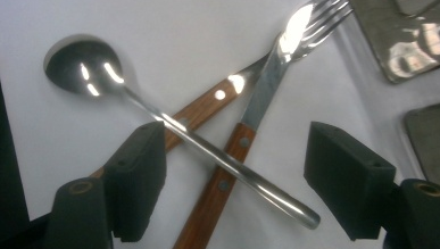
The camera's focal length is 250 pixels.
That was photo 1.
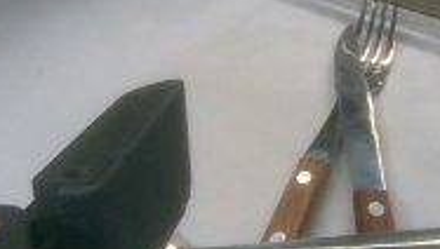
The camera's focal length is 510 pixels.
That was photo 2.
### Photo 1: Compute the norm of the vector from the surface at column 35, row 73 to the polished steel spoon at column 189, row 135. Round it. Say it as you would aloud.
Ten centimetres

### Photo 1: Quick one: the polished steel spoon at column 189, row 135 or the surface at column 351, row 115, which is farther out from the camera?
The surface at column 351, row 115

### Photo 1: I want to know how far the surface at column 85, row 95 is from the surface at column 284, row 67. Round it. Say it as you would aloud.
Twelve centimetres

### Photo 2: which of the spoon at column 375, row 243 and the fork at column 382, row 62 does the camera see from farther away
The fork

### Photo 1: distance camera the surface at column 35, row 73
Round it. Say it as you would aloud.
Fourteen centimetres

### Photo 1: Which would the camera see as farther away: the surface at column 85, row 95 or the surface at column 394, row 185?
The surface at column 85, row 95

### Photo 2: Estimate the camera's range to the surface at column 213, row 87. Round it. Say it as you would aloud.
Twenty-seven centimetres

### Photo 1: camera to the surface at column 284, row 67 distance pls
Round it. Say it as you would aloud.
Sixteen centimetres

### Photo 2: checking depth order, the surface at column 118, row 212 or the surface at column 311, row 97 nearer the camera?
The surface at column 118, row 212

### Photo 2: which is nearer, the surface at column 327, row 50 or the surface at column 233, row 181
The surface at column 233, row 181

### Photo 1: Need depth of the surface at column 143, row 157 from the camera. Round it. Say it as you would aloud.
Seven centimetres

